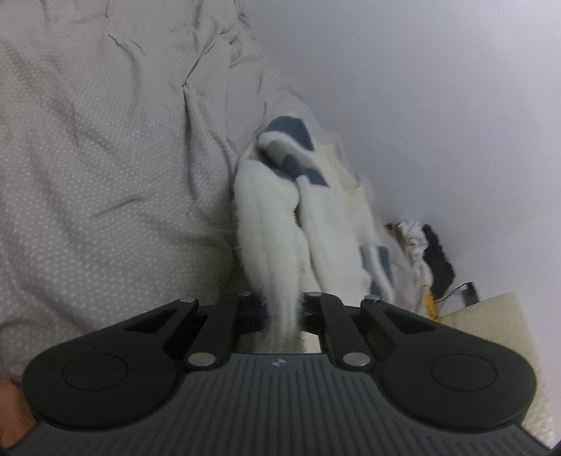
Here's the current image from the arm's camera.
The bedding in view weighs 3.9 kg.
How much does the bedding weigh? The bedding weighs 3.9 kg.
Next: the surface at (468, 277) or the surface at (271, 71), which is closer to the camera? The surface at (271, 71).
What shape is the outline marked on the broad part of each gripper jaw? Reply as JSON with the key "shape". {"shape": "oval"}
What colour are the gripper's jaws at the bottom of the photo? Black or dark grey
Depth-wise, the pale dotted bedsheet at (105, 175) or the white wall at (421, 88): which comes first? The pale dotted bedsheet.
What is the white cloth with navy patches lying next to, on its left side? It is lying next to the rumpled bedding.
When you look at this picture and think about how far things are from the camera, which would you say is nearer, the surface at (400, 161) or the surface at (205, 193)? The surface at (205, 193).
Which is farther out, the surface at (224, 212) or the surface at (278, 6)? The surface at (278, 6).
